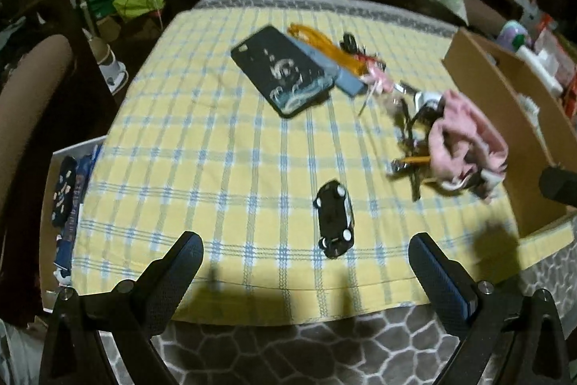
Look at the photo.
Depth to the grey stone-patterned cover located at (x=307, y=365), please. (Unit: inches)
The depth is 5.9 inches.
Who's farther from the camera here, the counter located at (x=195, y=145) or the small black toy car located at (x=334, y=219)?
The counter lies farther out.
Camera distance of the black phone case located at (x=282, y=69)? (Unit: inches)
That's 11.7 inches.
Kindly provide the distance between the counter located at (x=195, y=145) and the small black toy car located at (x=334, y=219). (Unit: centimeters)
Looks like 16.2 centimeters.
